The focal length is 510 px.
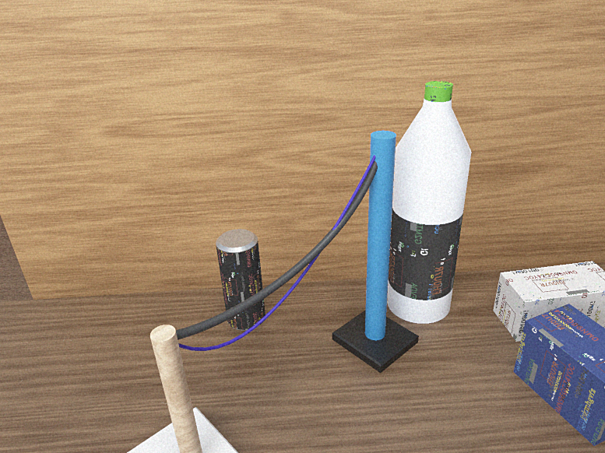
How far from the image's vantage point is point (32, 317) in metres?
0.73

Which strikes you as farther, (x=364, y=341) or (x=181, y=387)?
(x=364, y=341)

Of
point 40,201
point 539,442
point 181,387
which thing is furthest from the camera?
point 40,201

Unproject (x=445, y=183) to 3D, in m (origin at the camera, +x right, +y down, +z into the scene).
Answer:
(0.164, -0.049, 0.578)

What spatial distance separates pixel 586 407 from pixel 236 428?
0.36 m

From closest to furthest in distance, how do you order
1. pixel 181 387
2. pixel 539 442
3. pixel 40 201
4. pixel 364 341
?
pixel 181 387
pixel 539 442
pixel 364 341
pixel 40 201

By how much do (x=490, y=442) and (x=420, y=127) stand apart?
34.5 cm

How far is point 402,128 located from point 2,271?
6.501ft

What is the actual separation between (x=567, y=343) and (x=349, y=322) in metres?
0.26

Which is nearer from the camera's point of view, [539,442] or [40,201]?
[539,442]

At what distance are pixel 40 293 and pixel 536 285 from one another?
3.208ft

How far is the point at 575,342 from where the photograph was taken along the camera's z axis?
20.85 inches

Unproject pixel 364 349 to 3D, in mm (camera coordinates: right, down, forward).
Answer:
(77, 152, 626)

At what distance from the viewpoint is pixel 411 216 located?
611 millimetres

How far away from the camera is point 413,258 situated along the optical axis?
2.087ft

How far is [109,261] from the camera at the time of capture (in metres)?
1.06

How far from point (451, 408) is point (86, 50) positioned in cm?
78.1

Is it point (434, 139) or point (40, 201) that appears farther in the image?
point (40, 201)

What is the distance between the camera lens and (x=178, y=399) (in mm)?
434

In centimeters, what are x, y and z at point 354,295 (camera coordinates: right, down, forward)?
(7.7, 10.1, 74.2)

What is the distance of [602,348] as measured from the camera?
521 millimetres

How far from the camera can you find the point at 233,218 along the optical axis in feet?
3.37

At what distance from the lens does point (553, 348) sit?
53.5 centimetres
